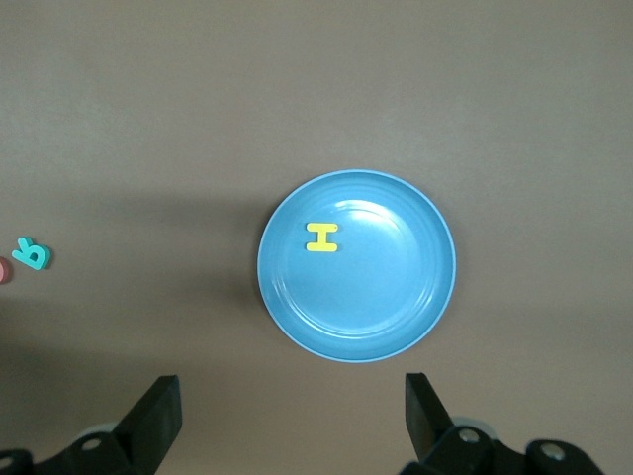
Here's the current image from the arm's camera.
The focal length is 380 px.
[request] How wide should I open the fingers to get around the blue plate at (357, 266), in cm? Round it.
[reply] Probably around 20 cm.
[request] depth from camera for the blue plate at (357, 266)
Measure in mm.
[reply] 400 mm, roughly.
